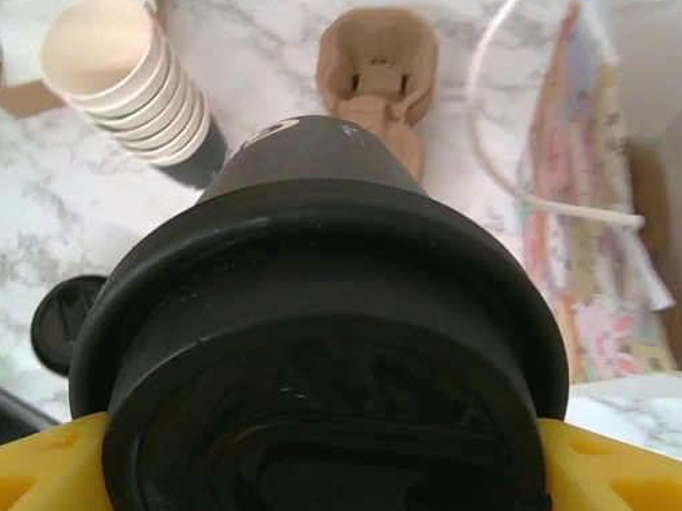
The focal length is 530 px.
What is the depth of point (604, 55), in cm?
23.8
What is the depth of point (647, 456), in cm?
7.6
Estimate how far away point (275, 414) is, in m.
0.076
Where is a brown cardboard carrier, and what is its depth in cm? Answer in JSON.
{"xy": [22, 100], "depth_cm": 61.0}
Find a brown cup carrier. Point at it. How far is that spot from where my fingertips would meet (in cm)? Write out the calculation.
Where the fingertips would meet: pixel (323, 447), depth ≈ 9.3 cm
Brown cup carrier: pixel (376, 73), depth ≈ 52.1 cm
Forward = object depth - fingertip depth = 52.1 - 9.3 = 42.8 cm
Right of the fingertips ≈ 5.5 cm
Down from the fingertips ≈ -20.3 cm
Total distance = √(forward² + right² + down²) = √(42.8² + 5.5² + (-20.3)²) = 47.7 cm
